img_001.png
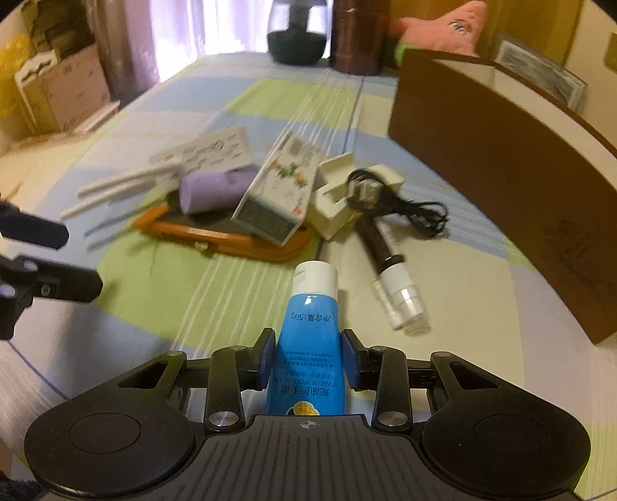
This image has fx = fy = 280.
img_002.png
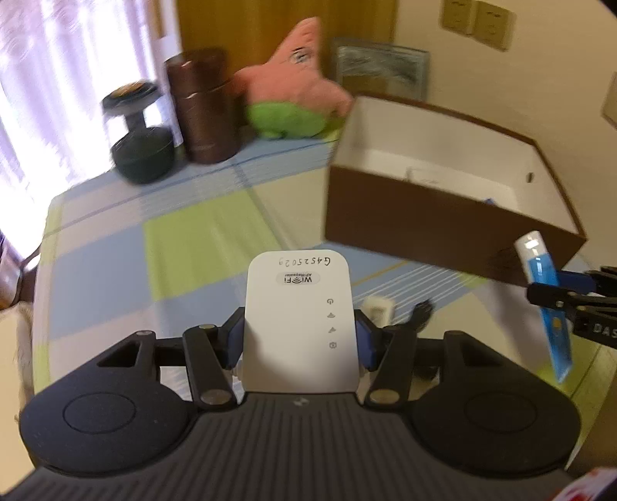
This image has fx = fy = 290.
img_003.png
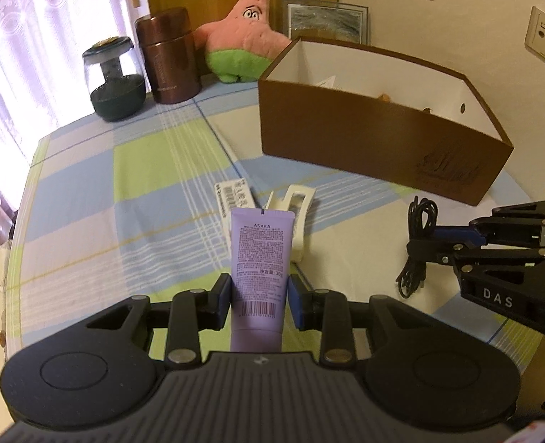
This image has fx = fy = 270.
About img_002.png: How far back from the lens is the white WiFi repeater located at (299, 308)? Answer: approx. 13.9 cm
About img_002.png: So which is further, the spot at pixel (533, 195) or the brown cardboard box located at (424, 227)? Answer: the spot at pixel (533, 195)
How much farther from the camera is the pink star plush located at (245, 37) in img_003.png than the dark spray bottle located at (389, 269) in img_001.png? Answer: 24.1 cm
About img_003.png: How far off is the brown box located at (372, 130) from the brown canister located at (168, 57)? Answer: approx. 38.8 cm
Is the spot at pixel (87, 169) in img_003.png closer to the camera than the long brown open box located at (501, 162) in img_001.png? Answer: no
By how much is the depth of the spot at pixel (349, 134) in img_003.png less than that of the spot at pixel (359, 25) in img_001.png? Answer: 6.9 cm
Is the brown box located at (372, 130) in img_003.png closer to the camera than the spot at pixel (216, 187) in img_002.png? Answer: yes
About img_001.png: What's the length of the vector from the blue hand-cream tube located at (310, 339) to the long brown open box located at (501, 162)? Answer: approx. 22.4 cm
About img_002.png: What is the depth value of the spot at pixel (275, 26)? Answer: approx. 43.1 cm
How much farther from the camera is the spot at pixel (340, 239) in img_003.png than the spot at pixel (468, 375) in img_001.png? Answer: 21.5 cm
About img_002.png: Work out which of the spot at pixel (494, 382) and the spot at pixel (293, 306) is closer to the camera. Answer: the spot at pixel (494, 382)
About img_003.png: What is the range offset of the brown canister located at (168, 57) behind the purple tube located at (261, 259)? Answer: approx. 24.9 cm
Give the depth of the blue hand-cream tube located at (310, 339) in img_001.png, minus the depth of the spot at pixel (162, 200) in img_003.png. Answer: -19.1 cm
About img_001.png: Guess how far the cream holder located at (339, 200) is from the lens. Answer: approx. 21.0 cm
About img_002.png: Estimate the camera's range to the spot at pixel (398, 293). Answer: approx. 31.6 cm
